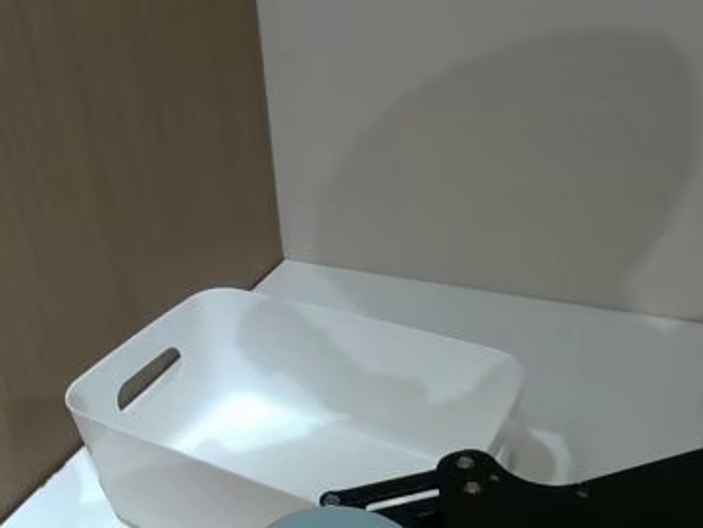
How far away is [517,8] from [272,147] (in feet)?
1.045

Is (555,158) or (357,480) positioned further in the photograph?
(555,158)

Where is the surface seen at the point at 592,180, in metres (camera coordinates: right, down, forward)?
(0.234, -0.081, 0.767)

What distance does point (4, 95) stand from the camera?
1.774ft

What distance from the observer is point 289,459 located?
637 mm

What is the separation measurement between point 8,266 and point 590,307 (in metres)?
0.580

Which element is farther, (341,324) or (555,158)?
(555,158)

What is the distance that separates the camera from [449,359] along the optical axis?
58.8 centimetres

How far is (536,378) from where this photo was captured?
0.727 metres

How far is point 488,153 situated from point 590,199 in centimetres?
11.1

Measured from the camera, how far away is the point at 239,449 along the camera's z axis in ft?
2.123

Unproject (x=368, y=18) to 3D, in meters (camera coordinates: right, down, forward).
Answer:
(0.016, -0.246, 0.786)

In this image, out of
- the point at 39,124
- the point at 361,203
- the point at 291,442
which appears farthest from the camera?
the point at 361,203

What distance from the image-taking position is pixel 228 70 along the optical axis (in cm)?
80.2

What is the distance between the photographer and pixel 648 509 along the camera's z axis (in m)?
0.208

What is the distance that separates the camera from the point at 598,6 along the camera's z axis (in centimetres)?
69.7

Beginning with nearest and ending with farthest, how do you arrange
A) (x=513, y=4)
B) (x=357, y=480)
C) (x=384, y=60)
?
(x=357, y=480) → (x=513, y=4) → (x=384, y=60)

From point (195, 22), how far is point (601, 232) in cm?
45.1

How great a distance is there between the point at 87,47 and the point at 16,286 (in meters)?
0.201

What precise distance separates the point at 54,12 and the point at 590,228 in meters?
0.536

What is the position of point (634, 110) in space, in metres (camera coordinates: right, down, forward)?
(0.257, -0.139, 0.722)

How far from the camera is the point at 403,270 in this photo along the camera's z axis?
90.3 centimetres

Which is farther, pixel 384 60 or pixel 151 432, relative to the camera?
pixel 384 60
